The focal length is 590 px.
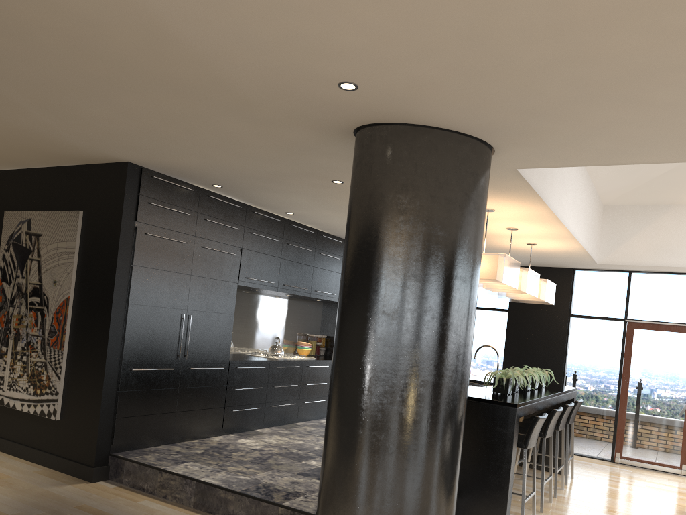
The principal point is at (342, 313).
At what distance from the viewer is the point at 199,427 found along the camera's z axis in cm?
603

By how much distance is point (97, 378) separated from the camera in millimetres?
5040

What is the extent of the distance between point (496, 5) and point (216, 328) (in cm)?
459

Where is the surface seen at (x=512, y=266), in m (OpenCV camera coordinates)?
(1.53, -0.43, 5.32)

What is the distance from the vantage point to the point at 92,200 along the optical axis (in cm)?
523

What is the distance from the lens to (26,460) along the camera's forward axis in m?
5.42

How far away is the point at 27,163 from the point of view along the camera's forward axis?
557 cm

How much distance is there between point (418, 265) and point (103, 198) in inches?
124

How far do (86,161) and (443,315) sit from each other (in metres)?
3.62

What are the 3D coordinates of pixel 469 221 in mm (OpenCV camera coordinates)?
(761, -555, 3547)

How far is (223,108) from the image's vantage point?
348 centimetres

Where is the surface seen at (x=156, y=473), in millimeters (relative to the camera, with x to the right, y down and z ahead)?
(-1522, 1295, 4825)

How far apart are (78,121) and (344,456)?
9.42 ft

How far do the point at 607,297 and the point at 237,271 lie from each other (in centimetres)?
548

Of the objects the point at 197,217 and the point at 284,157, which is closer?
the point at 284,157

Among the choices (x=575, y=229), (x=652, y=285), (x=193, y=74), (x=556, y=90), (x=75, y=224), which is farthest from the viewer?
(x=652, y=285)

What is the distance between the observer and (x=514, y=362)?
29.9ft

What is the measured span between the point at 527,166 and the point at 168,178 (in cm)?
318

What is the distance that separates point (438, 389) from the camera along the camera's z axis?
3.47 metres

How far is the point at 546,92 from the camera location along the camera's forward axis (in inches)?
110

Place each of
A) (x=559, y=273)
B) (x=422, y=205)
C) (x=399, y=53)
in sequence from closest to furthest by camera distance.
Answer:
(x=399, y=53) < (x=422, y=205) < (x=559, y=273)

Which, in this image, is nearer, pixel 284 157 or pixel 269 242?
pixel 284 157

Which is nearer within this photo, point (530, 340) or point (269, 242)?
point (269, 242)
